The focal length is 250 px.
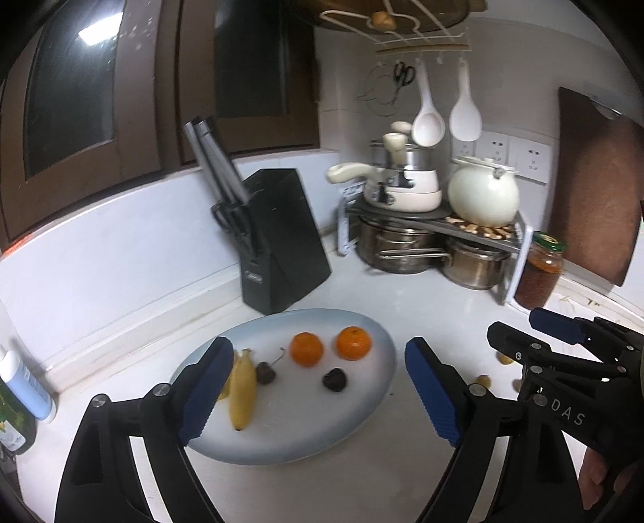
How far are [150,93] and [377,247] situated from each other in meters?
0.525

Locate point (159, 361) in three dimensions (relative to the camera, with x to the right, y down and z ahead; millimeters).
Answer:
(-257, 142, 319)

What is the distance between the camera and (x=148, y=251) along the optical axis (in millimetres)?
325

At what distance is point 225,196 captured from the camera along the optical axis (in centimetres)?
32.7

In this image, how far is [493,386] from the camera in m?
0.250

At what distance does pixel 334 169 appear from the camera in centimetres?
35.4

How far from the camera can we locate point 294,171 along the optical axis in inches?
13.73

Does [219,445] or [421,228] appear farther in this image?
[421,228]

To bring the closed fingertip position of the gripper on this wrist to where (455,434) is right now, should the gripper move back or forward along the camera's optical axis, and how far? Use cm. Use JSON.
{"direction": "back", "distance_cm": 7.5}

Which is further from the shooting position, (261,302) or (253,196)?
(261,302)

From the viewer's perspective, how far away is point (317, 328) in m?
0.375

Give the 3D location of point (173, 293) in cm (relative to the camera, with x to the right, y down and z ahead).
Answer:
(-25.5, 3.6, 37.9)

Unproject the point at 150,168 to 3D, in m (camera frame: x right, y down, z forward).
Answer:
(-0.263, -0.163, 0.296)

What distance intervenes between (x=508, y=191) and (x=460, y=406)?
0.465 meters

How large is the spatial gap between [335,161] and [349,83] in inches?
8.49

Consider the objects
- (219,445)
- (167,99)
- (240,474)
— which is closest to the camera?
(240,474)

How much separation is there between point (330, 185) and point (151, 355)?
20.68 inches

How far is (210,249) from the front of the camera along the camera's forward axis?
40.9 cm

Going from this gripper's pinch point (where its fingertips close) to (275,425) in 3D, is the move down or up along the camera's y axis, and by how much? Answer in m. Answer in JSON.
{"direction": "down", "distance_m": 0.136}

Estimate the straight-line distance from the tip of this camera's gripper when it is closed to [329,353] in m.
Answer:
0.218

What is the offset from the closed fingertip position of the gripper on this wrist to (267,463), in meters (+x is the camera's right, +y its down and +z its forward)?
(-0.049, 0.148, 0.051)

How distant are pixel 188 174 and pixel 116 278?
0.203 m

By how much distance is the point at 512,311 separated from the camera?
14.73 inches

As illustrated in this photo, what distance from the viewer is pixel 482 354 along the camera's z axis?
0.993ft

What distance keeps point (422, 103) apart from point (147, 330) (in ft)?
2.276

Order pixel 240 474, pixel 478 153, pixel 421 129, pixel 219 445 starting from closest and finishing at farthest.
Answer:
pixel 240 474
pixel 219 445
pixel 421 129
pixel 478 153

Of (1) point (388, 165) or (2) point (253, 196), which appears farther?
(1) point (388, 165)
